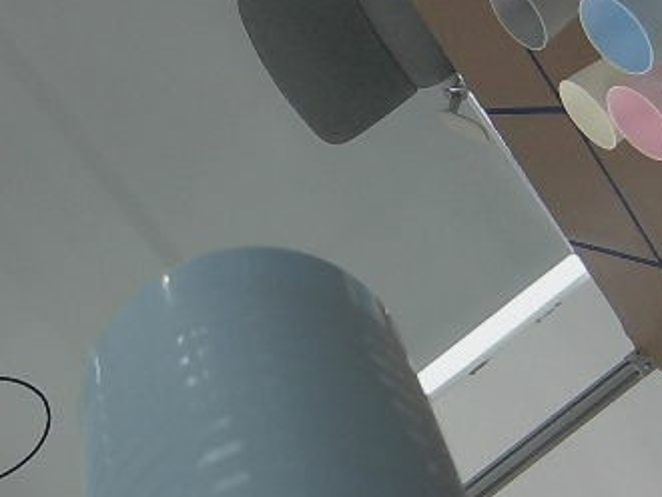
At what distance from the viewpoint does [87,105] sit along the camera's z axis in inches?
93.60

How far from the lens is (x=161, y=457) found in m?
0.135

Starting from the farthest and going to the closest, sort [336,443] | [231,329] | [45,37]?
1. [45,37]
2. [231,329]
3. [336,443]

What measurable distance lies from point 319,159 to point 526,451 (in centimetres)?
125.6

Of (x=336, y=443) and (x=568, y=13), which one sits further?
(x=568, y=13)

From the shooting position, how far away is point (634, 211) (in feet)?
3.830

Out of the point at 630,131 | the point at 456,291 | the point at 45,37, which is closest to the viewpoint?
the point at 630,131

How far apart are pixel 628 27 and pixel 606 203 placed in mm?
491

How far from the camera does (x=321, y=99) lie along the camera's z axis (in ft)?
7.063

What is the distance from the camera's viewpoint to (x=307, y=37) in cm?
208.0

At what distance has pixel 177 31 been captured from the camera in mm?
2403

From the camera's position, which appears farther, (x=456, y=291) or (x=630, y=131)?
(x=456, y=291)

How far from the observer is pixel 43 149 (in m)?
2.368

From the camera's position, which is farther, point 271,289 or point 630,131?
point 630,131

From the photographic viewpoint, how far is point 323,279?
0.168m

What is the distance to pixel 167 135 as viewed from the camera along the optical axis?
2438mm

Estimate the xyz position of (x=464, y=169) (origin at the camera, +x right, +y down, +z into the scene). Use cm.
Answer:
(36.3, -21.7, 263.9)

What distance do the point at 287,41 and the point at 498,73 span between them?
938 mm

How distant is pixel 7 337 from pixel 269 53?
3.425 ft

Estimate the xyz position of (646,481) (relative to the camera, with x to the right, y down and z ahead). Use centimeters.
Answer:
(92.9, 69.4, 284.9)

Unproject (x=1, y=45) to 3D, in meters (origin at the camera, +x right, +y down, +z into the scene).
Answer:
(-0.831, -0.516, 2.306)

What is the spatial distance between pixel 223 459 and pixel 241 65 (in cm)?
239.2

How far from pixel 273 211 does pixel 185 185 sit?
250 millimetres
